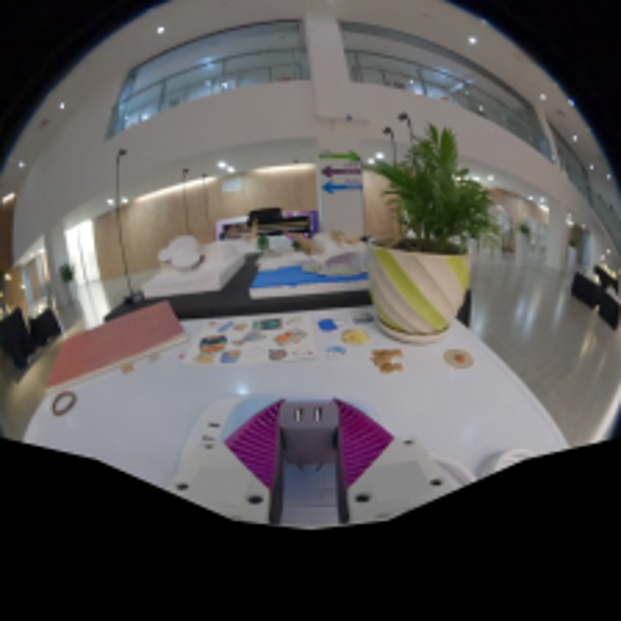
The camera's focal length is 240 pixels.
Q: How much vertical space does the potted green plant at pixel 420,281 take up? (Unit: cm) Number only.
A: 34.4
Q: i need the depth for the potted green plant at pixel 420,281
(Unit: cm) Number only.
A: 30.4
